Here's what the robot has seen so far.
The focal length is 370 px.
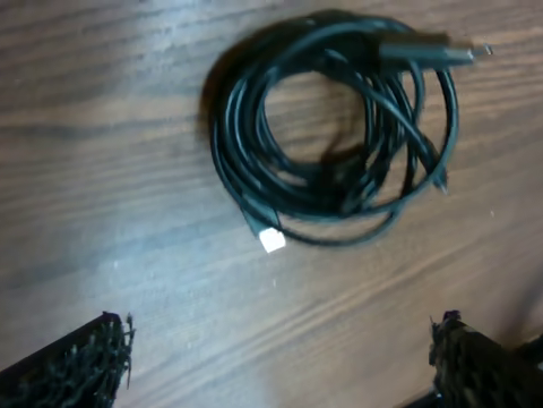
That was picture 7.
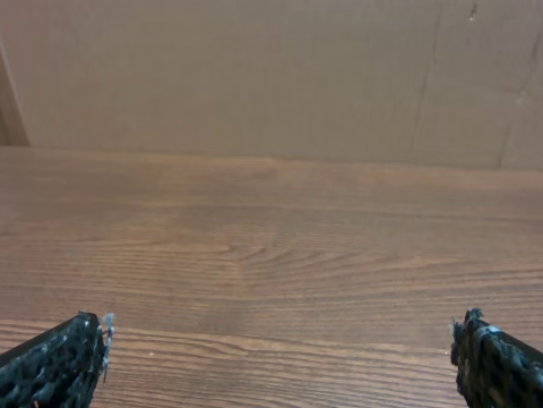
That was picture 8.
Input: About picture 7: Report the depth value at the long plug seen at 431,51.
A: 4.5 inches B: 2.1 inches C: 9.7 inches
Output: A: 4.5 inches
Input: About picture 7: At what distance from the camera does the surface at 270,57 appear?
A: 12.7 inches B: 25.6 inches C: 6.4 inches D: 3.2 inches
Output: C: 6.4 inches
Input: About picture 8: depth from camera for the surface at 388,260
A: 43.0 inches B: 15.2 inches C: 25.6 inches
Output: B: 15.2 inches
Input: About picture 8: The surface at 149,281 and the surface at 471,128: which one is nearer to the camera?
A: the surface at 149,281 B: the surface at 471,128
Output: A: the surface at 149,281
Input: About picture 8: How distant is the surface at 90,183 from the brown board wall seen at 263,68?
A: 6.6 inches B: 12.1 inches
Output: B: 12.1 inches
